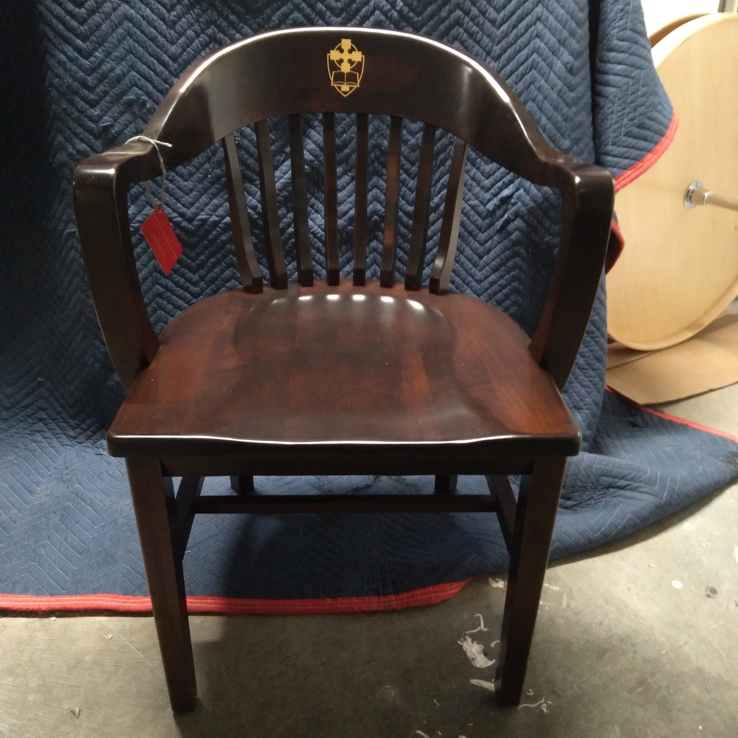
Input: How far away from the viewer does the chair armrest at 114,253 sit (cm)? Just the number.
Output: 98.8
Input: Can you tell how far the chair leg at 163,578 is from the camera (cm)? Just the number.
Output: 108.7
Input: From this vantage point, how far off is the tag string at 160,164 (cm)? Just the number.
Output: 109.0
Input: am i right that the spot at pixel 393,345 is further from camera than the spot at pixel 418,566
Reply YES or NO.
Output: NO
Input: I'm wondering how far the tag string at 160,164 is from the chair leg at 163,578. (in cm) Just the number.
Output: 48.6
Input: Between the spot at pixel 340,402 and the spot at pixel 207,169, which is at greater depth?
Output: spot at pixel 207,169
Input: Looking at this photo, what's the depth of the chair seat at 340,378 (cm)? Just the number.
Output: 107.4
